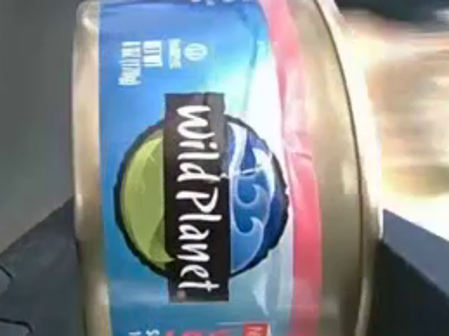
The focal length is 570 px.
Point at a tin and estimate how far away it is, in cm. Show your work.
Position in the image: (226, 151)
Opposite edges: (74, 192), (379, 179)
Size in pixels = sqrt((379 - 74)**2 + (192 - 179)**2) = 305 px
True size ~ 4.4 cm
Distance = focal length * true size / size in pixels = 570 * 4.4 / 305 = 8.2 cm
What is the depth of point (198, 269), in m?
0.079
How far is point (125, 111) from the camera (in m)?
0.081
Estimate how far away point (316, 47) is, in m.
0.085
